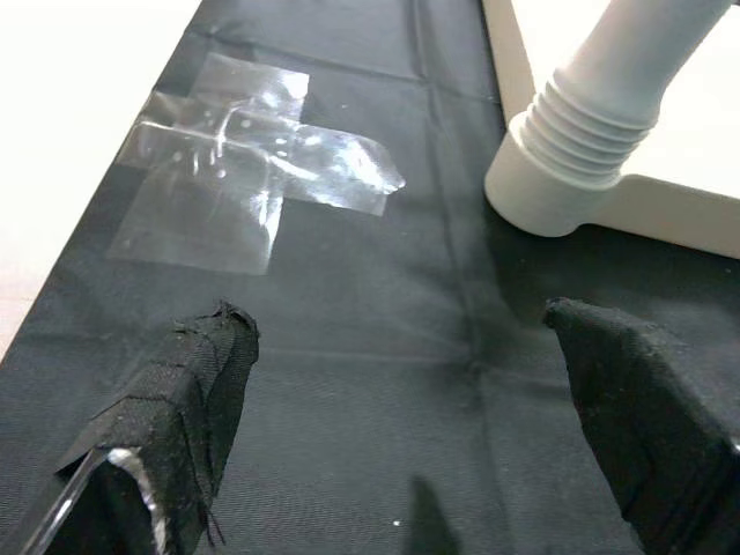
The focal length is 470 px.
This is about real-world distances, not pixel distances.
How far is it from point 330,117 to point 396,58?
84 millimetres

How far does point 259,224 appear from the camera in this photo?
191mm

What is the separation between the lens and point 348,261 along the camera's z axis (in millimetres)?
189

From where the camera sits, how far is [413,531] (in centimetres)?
13.6

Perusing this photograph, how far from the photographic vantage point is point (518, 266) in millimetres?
211

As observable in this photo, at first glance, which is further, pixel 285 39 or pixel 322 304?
pixel 285 39

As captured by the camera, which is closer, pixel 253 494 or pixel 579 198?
pixel 253 494

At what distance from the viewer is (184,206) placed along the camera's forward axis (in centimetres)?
19.0

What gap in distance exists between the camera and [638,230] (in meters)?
0.239

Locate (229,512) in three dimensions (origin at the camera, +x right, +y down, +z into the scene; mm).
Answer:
(-39, 68, 131)

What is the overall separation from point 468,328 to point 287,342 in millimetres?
71

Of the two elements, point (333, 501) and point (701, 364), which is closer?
point (701, 364)

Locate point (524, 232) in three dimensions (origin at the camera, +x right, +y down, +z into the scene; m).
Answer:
(0.078, -0.020, 0.228)

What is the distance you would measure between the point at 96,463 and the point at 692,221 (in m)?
0.269

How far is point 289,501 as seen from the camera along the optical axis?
136 mm

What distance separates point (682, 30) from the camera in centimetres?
16.0

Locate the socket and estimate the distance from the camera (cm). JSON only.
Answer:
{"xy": [584, 139], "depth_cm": 19.1}

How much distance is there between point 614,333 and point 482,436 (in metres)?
0.089
